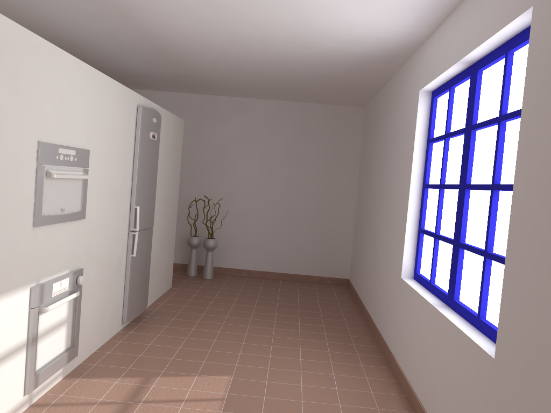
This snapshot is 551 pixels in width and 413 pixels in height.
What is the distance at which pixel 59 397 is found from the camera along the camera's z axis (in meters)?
2.79

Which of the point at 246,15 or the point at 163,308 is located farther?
the point at 163,308

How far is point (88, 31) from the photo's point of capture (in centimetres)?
405

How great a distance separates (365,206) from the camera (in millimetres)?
5769

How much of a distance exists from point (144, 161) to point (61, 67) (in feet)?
4.89

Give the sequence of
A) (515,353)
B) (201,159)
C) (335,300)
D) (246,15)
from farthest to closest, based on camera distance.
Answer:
(201,159) > (335,300) > (246,15) > (515,353)

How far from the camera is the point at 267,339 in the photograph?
4.12 metres

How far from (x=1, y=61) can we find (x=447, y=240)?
8.51ft

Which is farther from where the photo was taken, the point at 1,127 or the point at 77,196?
the point at 77,196

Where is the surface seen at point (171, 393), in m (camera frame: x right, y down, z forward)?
(-0.64, 1.16, 2.96)

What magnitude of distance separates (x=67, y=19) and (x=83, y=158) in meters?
1.43

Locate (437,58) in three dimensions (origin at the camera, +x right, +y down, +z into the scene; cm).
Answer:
(109, -99, 320)

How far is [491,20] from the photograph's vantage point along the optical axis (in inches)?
91.2

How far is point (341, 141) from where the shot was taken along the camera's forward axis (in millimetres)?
6614

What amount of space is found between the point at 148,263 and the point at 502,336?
10.9 feet

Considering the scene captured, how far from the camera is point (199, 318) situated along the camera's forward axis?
4565 mm

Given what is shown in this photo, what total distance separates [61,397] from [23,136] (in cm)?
152

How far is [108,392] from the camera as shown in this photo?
2.90 meters

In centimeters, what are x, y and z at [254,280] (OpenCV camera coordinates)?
(-28, 101, 654)

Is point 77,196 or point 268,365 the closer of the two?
point 77,196

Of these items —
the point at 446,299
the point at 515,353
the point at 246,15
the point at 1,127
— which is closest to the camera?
the point at 515,353

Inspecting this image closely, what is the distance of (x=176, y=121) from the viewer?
531 centimetres

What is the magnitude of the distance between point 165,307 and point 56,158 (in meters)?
2.51
